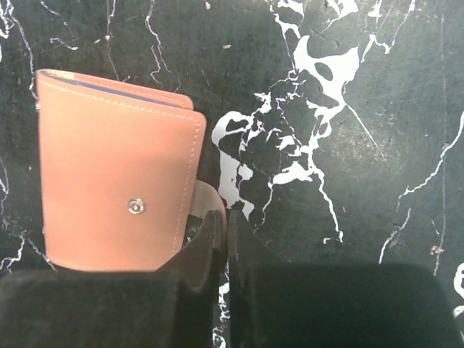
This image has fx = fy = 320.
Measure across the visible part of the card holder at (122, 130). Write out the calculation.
Actual size ≈ 7.8 cm
Edge pixels: (42, 172), (197, 165)
Size in pixels = √((197 − 42)² + (172 − 165)²) = 155 px
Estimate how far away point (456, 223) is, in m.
0.155
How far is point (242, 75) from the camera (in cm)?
14.0
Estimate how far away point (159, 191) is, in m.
0.153
